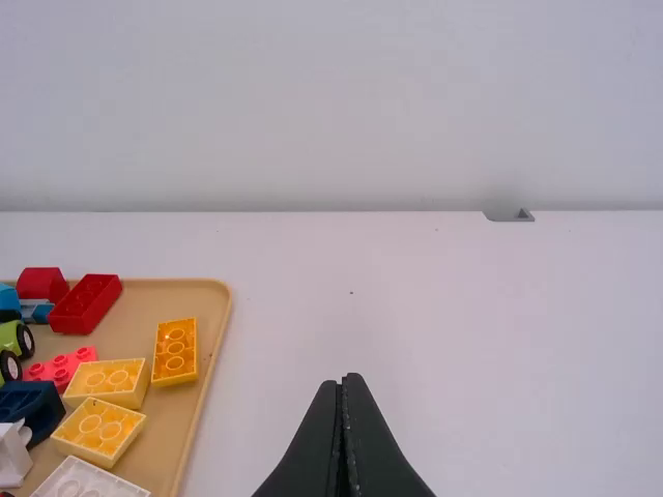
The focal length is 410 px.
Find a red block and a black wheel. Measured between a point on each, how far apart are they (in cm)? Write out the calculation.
Red block: pixel (86, 304), depth ≈ 36.3 cm
Black wheel: pixel (24, 335), depth ≈ 33.4 cm
Offset in the image plane ≈ 4.1 cm
Depth offset = 36.3 - 33.4 = 2.9 cm
Straight-line distance = √(offset in the image plane² + depth offset²) = √(4.1² + 2.9²) = 5.0 cm
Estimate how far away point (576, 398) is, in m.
0.311
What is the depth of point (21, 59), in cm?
48.0
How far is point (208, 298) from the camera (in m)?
0.401
